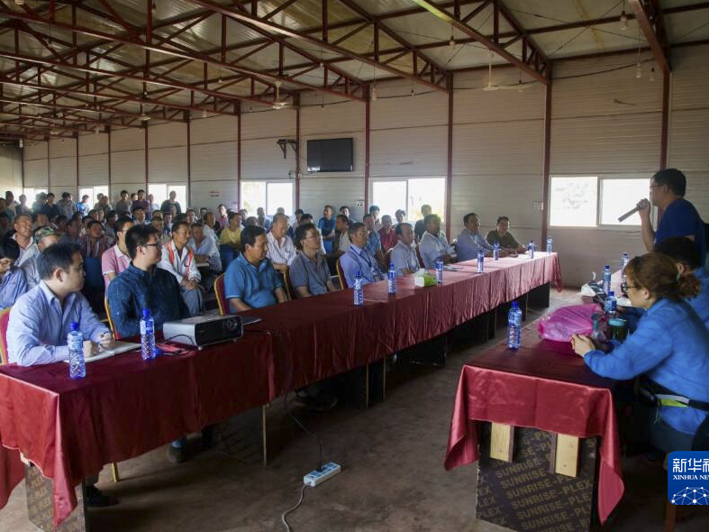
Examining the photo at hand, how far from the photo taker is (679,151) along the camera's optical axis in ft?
29.2

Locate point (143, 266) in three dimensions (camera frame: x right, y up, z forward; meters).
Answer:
(-1.20, 0.00, 3.22)

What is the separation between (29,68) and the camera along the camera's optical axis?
11754 millimetres

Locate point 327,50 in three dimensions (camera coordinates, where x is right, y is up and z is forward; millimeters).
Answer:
(-494, 3930, 10299)

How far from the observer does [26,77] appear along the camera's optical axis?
1352cm

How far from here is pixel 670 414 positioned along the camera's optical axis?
7.87 feet

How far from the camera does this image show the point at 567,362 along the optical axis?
8.46 ft

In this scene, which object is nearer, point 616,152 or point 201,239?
point 201,239

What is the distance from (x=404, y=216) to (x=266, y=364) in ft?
28.3

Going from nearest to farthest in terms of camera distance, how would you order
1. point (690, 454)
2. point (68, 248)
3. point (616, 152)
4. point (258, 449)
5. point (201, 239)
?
point (690, 454)
point (68, 248)
point (258, 449)
point (201, 239)
point (616, 152)

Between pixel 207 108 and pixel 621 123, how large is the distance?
982 cm

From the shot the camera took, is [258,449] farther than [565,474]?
Yes

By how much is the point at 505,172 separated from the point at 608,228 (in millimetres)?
2059

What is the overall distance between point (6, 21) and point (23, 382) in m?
9.54

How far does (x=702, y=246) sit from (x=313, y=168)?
9.99 m

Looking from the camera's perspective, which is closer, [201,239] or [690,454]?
[690,454]

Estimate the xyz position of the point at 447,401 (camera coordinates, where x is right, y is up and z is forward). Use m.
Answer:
(0.69, -1.01, 4.20)

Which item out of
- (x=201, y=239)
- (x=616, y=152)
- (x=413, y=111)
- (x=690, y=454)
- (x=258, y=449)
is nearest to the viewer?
(x=690, y=454)

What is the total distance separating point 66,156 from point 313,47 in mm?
13546

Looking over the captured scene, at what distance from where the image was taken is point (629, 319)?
3.48 metres

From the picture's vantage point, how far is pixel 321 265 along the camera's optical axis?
493cm

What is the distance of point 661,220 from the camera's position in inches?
145

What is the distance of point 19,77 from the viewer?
12115 millimetres
